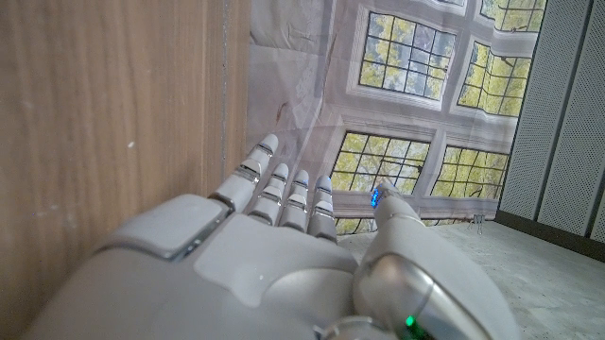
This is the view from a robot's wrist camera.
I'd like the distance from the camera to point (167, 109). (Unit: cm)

11.7cm.

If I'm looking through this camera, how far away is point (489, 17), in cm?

58.1cm.

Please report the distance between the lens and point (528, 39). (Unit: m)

0.630m.

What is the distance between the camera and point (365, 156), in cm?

60.4cm.

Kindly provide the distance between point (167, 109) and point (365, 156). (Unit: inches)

21.5in.

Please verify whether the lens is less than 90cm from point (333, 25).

Yes.

